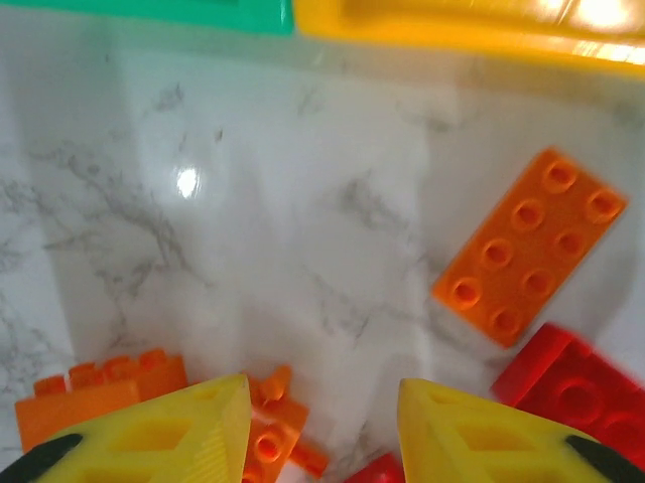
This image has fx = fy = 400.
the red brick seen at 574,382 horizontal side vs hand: right
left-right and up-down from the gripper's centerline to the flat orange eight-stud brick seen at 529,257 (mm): 66 to the right, 14 up
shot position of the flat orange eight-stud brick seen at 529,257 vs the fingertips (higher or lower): higher
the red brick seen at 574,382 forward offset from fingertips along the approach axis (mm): 21
